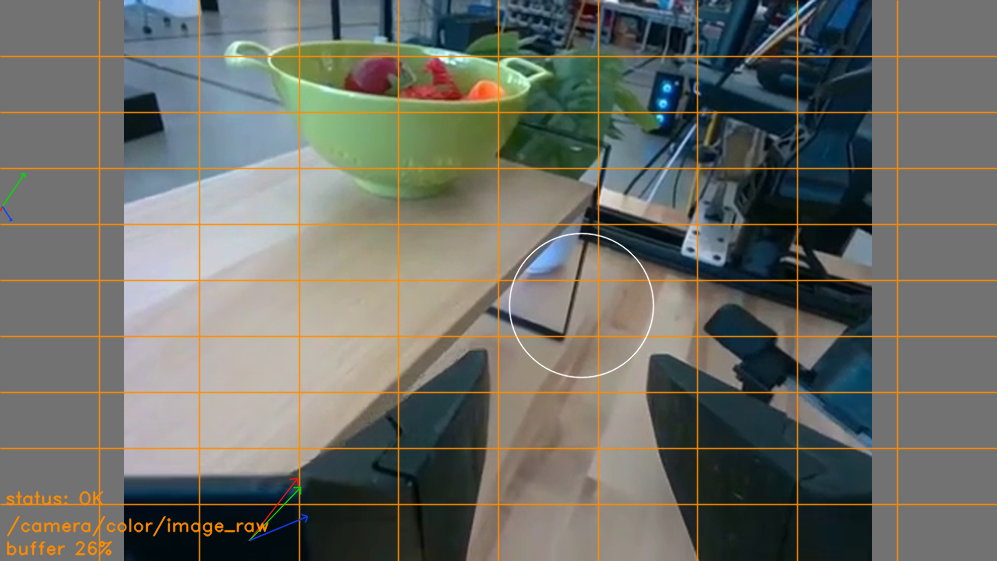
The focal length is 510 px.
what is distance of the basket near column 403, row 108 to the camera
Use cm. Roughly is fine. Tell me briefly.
Maybe 24 centimeters.

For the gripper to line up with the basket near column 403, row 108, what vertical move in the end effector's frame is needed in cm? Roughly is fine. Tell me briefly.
5 centimeters up relative to the gripper axis.

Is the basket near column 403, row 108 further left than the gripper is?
Yes.

